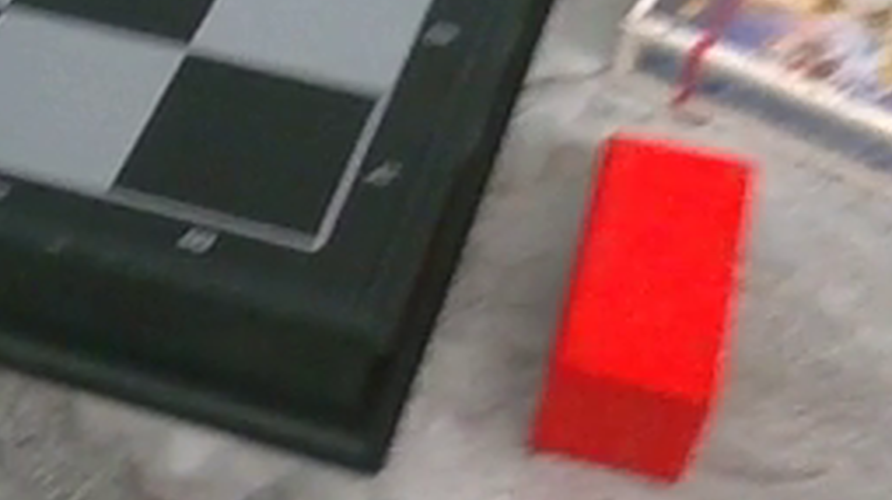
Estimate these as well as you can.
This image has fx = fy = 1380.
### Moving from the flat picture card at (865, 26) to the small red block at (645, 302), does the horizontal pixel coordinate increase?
No

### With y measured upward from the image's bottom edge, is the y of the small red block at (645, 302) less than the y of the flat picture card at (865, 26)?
Yes

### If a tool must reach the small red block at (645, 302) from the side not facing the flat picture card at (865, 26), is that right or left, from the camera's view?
Left

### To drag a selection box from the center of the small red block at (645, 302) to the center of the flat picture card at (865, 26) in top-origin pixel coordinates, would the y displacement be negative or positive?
Negative

